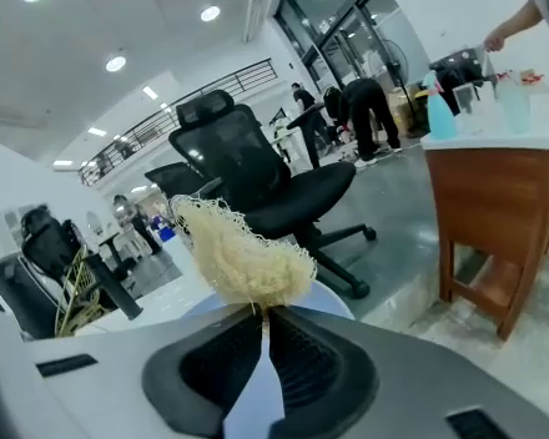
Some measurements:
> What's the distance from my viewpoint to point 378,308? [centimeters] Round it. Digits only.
61
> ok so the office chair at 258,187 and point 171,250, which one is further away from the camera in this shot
office chair at 258,187
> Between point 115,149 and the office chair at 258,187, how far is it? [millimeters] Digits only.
5861
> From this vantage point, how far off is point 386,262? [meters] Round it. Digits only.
0.77
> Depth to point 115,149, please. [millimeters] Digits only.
4230
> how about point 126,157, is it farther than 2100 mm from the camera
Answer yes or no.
yes
